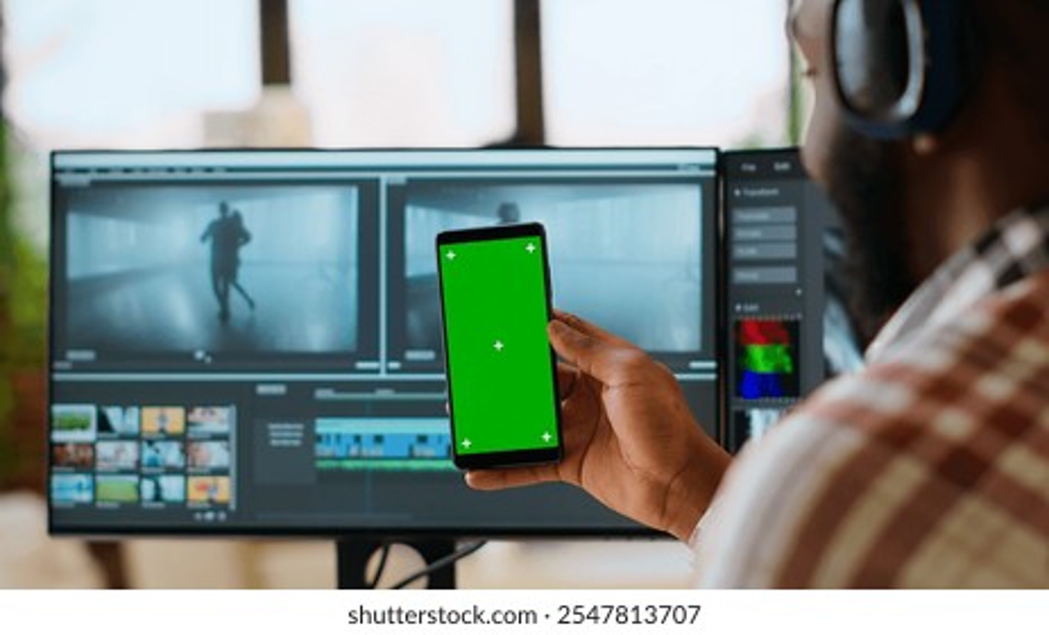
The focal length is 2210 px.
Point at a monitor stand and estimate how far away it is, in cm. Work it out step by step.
Location: (370, 547)
Endpoints: (338, 561), (454, 563)
Span in the image = √((454 - 338)² + (563 - 561)²) = 116 px
Physical span ≈ 9.6 cm
Depth = focal length · physical span / span in the image = 2210 · 9.6 / 116 = 182.9 cm
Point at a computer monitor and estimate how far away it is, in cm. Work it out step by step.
Location: (338, 329)
Endpoints: (53, 379), (719, 261)
Span in the image = √((719 - 53)² + (379 - 261)²) = 676 px
Physical span ≈ 55.6 cm
Depth = focal length · physical span / span in the image = 2210 · 55.6 / 676 = 181.8 cm
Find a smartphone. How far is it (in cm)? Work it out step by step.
Location: (499, 345)
Endpoints: (490, 227), (508, 466)
Span in the image = √((508 - 490)² + (466 - 227)²) = 240 px
Physical span ≈ 18.1 cm
Depth = focal length · physical span / span in the image = 2210 · 18.1 / 240 = 166.7 cm
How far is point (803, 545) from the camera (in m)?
1.077
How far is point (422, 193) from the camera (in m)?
1.812
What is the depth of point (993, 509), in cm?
107.2
